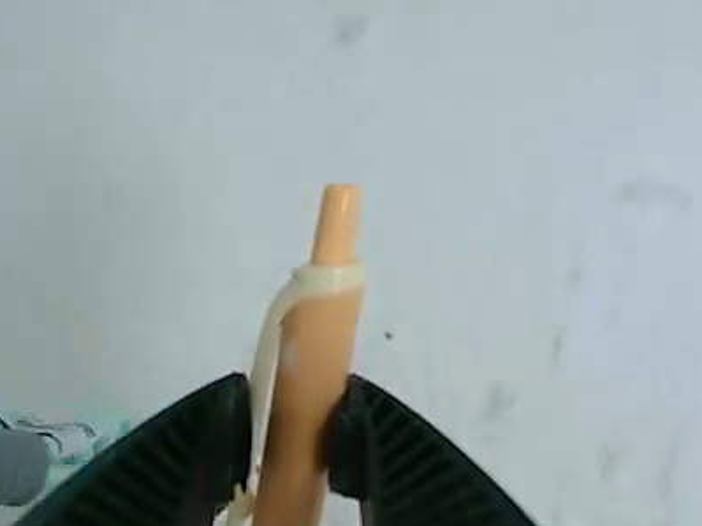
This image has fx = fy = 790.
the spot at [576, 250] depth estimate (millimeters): 312
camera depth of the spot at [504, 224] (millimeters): 316
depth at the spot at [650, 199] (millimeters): 314
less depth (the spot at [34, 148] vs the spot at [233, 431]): spot at [233, 431]
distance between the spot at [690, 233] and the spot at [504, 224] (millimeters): 70
